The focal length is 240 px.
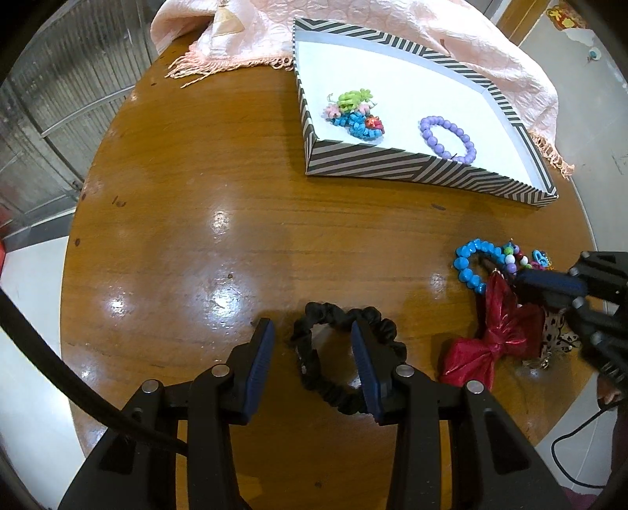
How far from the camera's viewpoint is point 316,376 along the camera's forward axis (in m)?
0.120

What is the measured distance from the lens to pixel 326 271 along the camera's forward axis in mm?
141

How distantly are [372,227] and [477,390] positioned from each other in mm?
117

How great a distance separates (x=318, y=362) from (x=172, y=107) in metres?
0.240

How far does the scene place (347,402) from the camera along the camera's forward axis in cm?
11.6

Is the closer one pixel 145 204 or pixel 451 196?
pixel 145 204

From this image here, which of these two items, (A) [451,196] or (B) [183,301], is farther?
(A) [451,196]

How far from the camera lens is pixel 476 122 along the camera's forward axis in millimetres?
220

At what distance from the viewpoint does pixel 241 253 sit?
136mm

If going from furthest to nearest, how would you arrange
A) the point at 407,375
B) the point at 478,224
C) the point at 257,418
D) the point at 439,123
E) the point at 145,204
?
the point at 439,123, the point at 478,224, the point at 145,204, the point at 257,418, the point at 407,375

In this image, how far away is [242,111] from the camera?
166 millimetres

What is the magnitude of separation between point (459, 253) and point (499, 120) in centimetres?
29.9

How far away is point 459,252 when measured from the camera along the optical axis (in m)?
0.156

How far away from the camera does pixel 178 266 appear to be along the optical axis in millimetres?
127

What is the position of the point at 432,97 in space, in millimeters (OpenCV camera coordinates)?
(140, -198, 211)

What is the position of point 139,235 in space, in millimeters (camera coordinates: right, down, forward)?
(-115, -19, 127)

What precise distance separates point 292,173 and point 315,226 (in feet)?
0.139

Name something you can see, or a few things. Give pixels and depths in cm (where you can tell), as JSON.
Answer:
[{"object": "round wooden table", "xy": [196, 195], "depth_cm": 14.0}, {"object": "purple bead bracelet", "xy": [448, 139]}, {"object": "red bow", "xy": [494, 337], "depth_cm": 12.6}, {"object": "striped tray", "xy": [392, 168], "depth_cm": 14.7}, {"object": "black scrunchie", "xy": [345, 353], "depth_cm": 13.0}, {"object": "pink fringed cloth", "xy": [392, 23]}]
